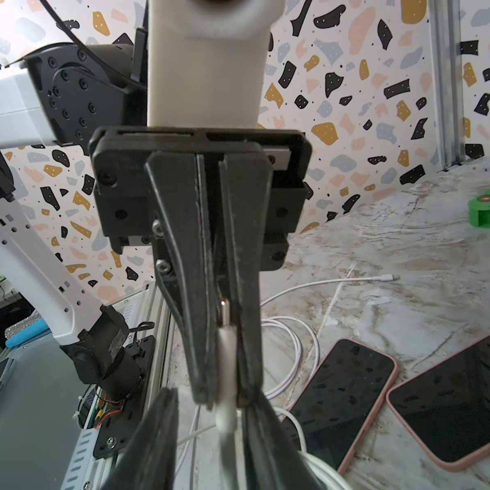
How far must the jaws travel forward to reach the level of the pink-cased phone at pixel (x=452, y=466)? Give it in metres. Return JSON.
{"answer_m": 0.068}
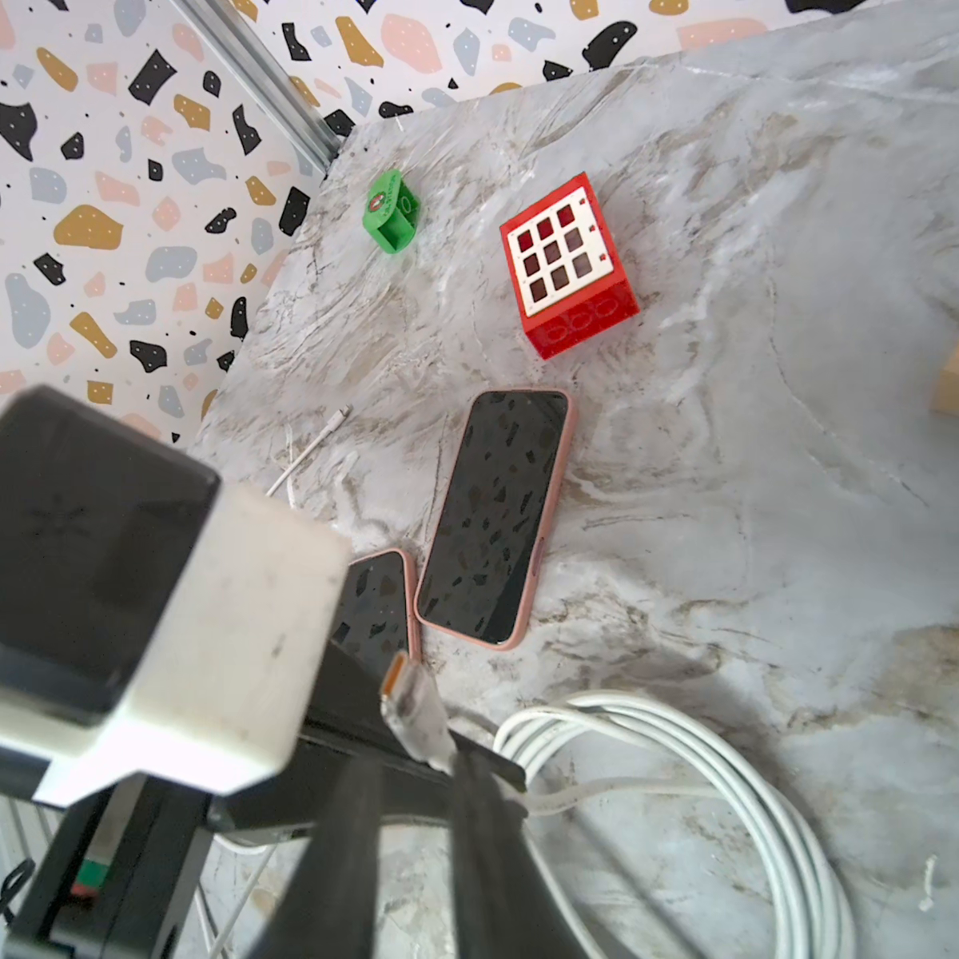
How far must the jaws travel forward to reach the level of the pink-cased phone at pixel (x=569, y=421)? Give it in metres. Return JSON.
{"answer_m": 0.236}
